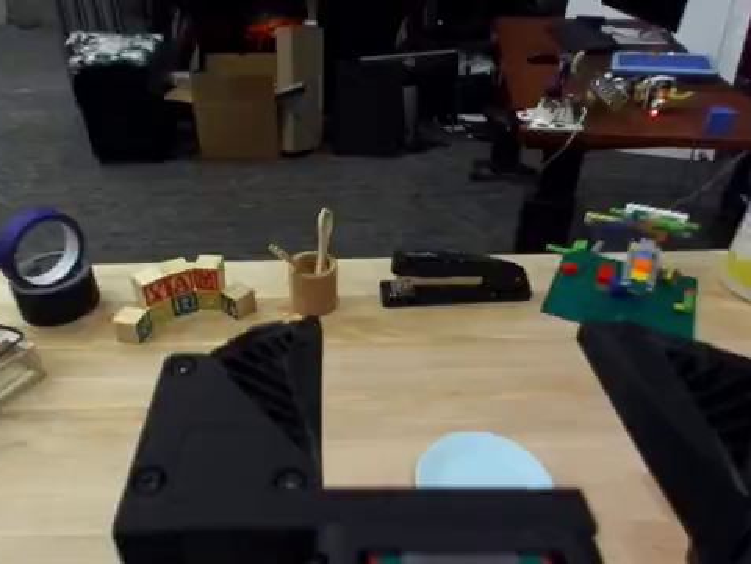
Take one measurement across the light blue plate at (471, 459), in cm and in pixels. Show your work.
Actual span ~ 10.4 cm
Opposite edges: (418, 460), (537, 460)
Span in pixels = 537 - 418 = 119 px
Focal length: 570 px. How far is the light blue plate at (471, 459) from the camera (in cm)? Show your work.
Distance from the camera = focal length * actual span / span in pixels = 570 * 10.4 / 119 = 49.8 cm
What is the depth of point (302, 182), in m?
3.096
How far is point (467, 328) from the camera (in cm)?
66.2
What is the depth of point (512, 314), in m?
0.683
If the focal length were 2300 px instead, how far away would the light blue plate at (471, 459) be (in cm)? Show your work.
Distance from the camera = focal length * actual span / span in pixels = 2300 * 10.4 / 119 = 201.0 cm
